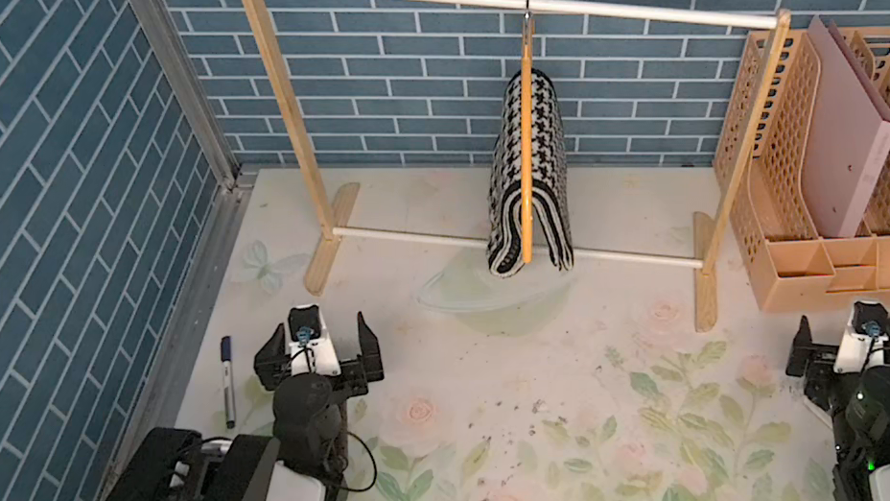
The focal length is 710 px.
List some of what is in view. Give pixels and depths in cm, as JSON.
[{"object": "pink folder", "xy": [853, 130], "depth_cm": 89.0}]
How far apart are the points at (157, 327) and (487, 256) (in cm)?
52.8
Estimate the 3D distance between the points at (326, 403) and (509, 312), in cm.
39.2
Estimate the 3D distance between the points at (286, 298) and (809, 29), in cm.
87.4
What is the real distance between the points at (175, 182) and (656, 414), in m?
0.81
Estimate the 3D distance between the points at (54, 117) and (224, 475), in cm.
56.6
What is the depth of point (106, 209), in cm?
92.7
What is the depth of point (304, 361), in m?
0.75
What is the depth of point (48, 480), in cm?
81.4
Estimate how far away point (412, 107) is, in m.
1.18
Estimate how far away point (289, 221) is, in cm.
115.7
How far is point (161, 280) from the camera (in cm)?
107.1
